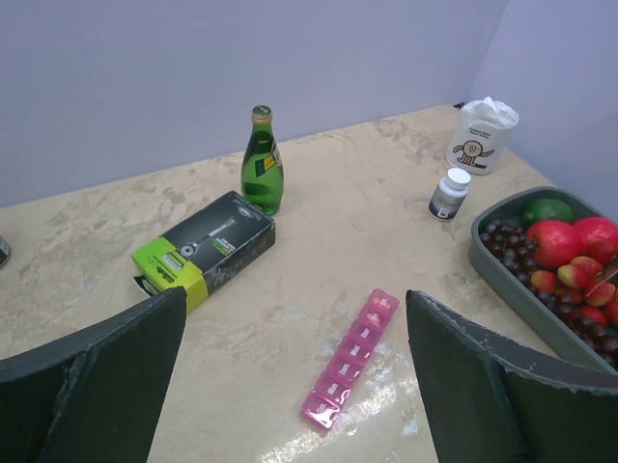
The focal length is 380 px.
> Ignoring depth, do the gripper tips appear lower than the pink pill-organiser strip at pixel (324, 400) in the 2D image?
No.
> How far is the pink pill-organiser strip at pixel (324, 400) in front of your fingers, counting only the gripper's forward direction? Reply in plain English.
The pink pill-organiser strip lies ahead of the gripper tips, along the gripper axis, by 0.063 m.
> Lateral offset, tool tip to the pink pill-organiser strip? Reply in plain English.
The lateral offset of the pink pill-organiser strip from the gripper fingertips is 0.020 m right.
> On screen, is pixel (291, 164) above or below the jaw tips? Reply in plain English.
Pixel (291, 164) appears above the jaw tips in the shot.
